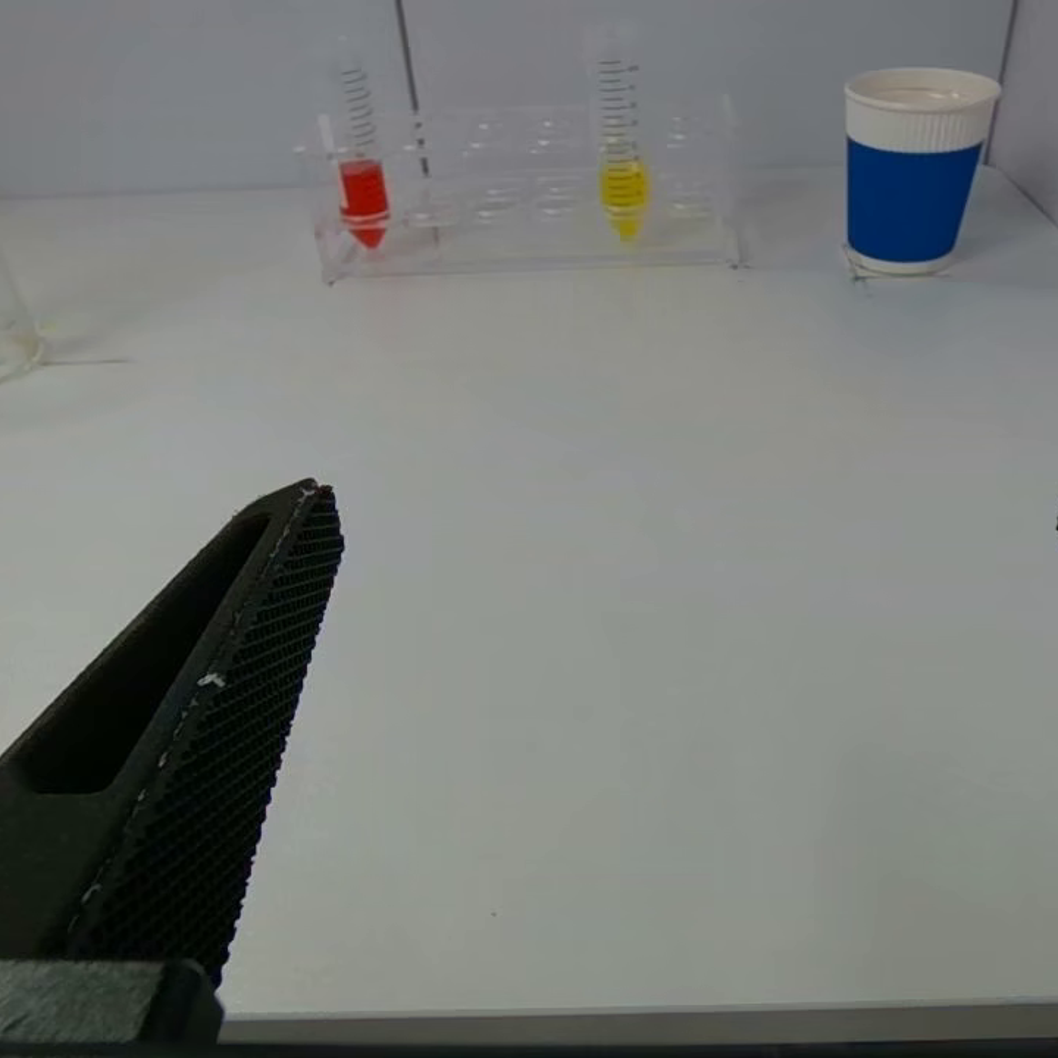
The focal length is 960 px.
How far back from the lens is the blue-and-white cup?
Roughly 458mm from the viewpoint.
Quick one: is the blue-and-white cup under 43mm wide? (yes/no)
no
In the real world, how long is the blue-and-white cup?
Around 111mm, longest side.
